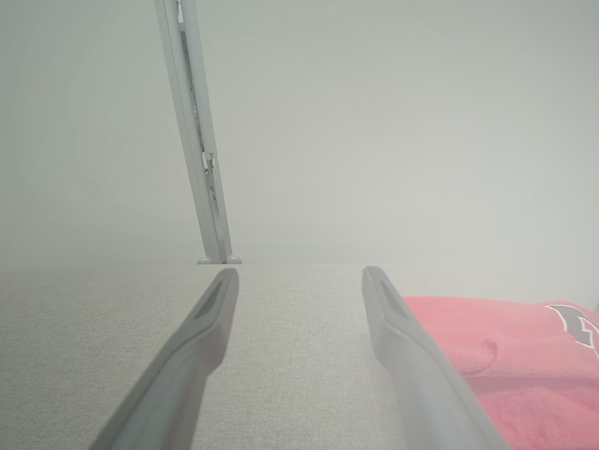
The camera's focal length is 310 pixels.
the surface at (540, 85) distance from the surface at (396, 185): 32 cm
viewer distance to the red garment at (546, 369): 18 cm
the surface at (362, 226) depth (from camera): 74 cm
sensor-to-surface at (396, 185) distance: 70 cm
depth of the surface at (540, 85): 60 cm
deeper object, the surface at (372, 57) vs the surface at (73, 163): The surface at (73, 163)
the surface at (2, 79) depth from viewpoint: 69 cm
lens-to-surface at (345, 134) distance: 67 cm
